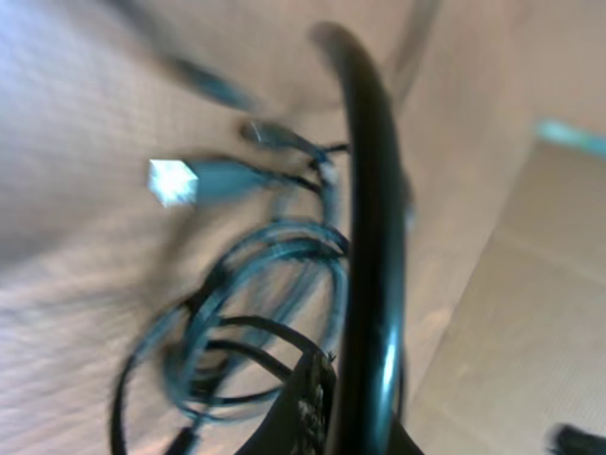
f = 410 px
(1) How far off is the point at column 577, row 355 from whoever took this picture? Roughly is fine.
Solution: 70 cm
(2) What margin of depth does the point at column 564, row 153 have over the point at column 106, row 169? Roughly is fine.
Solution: 60 cm
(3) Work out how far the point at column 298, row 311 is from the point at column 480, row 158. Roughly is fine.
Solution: 34 cm
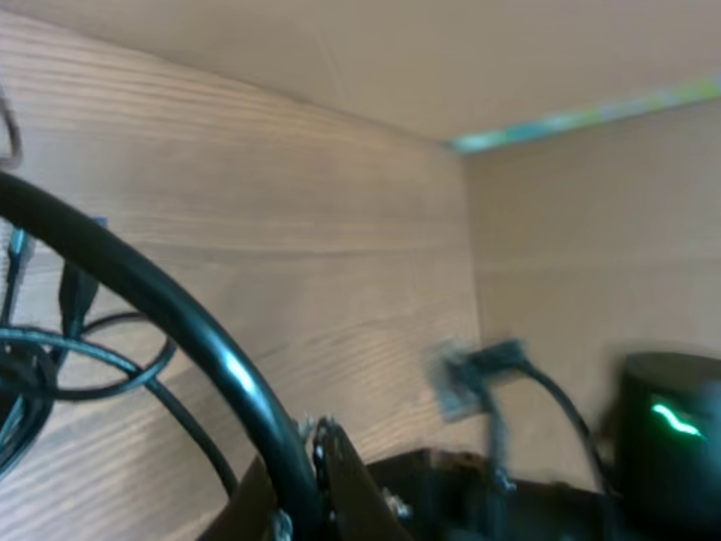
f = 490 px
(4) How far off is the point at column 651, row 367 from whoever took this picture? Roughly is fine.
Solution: 23 cm
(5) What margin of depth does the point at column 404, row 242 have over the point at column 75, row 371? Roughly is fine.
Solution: 39 cm
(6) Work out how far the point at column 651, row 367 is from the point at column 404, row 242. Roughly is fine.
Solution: 48 cm
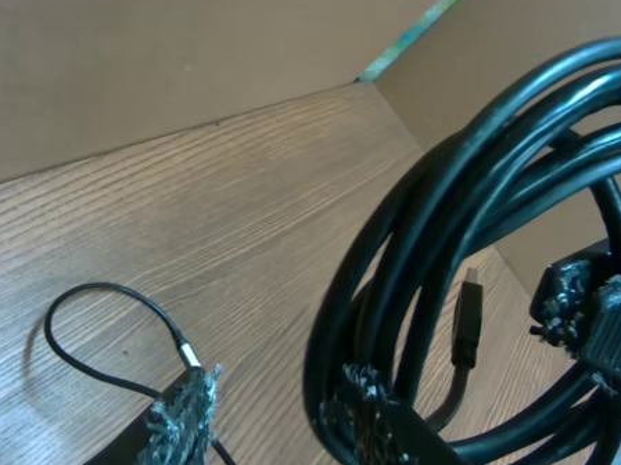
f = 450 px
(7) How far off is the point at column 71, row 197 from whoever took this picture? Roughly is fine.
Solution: 41 cm
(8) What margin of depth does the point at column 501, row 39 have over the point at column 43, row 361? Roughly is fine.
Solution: 42 cm
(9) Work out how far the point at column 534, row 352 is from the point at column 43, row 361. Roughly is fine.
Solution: 76 cm
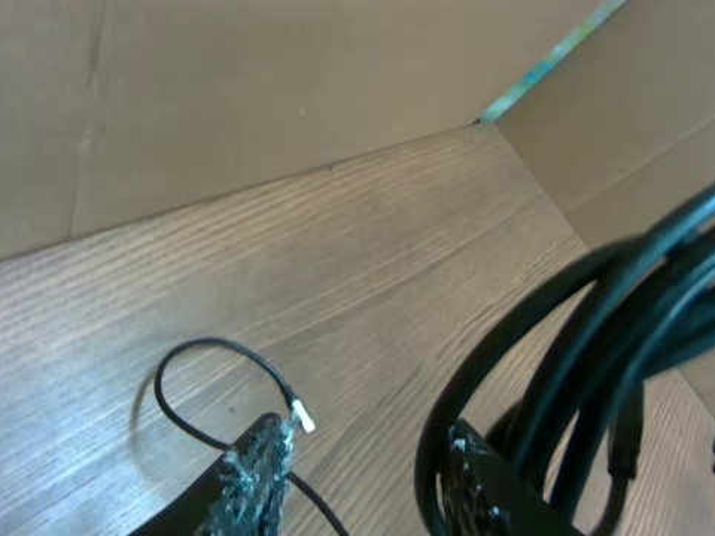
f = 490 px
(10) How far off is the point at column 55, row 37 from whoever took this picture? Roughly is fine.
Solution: 24 cm
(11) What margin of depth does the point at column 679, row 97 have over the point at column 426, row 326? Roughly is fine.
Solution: 14 cm
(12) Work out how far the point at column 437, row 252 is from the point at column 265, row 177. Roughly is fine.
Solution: 24 cm
